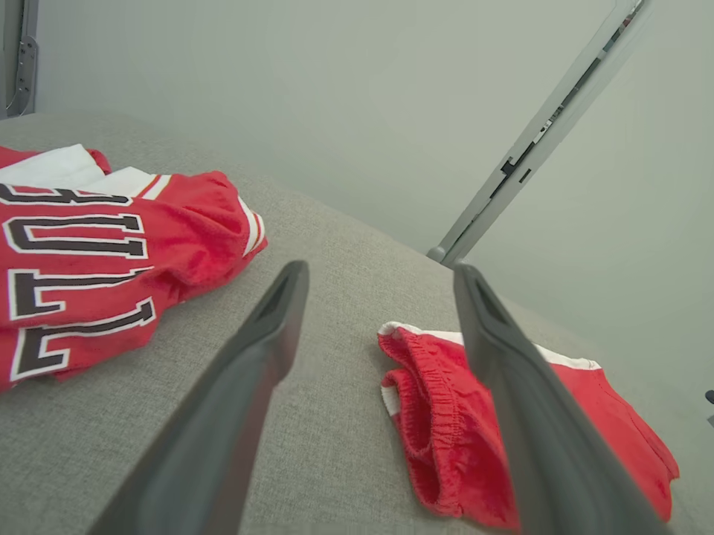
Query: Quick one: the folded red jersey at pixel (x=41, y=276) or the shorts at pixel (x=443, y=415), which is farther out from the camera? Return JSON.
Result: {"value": "shorts"}
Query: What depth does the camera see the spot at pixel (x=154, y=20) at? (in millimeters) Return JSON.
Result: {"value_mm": 680}
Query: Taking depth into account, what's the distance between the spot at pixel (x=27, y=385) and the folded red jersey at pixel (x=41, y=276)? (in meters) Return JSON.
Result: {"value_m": 0.055}
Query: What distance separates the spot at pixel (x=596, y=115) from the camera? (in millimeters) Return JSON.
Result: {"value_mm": 692}
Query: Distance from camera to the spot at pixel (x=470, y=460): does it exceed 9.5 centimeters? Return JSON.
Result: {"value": true}
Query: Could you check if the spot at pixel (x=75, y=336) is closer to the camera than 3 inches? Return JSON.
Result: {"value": false}
